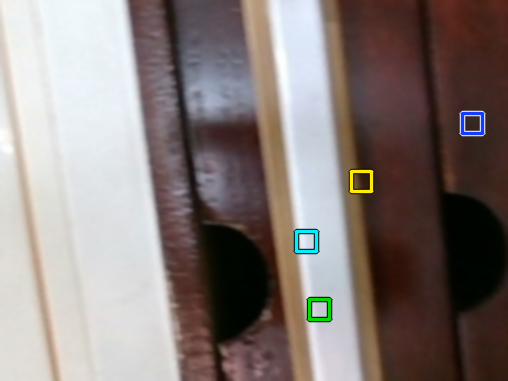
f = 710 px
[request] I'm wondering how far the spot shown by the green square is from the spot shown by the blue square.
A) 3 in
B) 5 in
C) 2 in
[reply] A
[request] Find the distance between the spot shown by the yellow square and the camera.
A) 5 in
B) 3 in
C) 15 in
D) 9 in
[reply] D
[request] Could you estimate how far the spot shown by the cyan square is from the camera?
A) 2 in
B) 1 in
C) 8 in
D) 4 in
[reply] C
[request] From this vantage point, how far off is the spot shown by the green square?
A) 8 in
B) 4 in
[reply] A
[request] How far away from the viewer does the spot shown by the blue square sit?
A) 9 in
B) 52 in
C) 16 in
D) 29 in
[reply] A
